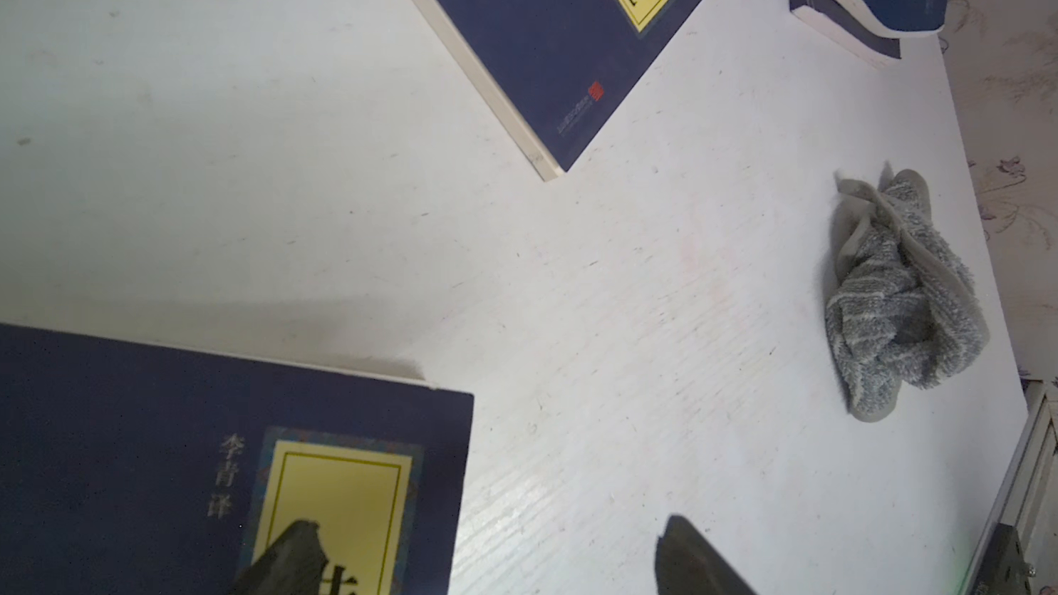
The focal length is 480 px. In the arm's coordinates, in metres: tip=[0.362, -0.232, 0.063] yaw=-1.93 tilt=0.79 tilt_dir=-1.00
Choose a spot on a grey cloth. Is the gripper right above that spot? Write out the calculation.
Grey cloth: pixel (907, 328)
Where the gripper would land: (445, 508)
Gap right in the picture ≈ 0.286 m
Gap up in the picture ≈ 0.042 m
Picture right, in the arm's axes = (cos(yaw), sin(yaw)) = (cos(-1.93), sin(-1.93)) = (-0.352, -0.936)
Picture up, in the arm's axes = (-sin(yaw), cos(yaw)) = (0.936, -0.352)
Move = gap right * picture right + gap up * picture up = 0.286 * (-0.352, -0.936) + 0.042 * (0.936, -0.352) = (-0.061, -0.282) m
New position = tip + move = (0.362, -0.232) + (-0.061, -0.282) = (0.301, -0.514) m
Length of the move = sqrt((-0.061)^2 + (-0.282)^2) = 0.289 m
Lined up (within 0.02 m)? 0.289 >= 0.02, so no
